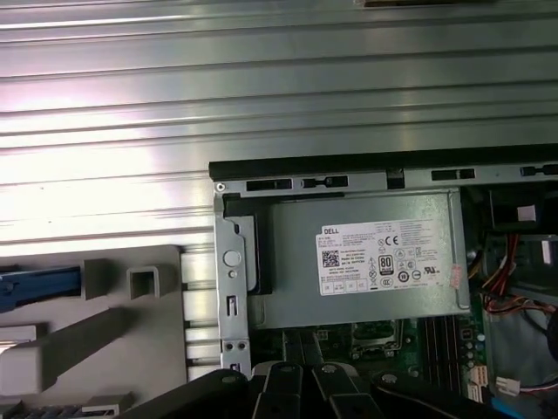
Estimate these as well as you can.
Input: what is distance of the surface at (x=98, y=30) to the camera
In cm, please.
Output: 38.3 centimeters from the camera.
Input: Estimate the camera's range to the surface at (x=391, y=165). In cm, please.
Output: It's roughly 20.6 centimeters from the lens.
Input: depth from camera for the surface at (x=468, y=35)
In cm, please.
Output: About 39.2 centimeters.
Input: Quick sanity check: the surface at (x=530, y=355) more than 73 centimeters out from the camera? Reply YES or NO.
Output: NO.
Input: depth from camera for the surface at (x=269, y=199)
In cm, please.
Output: Looks like 20.7 centimeters.
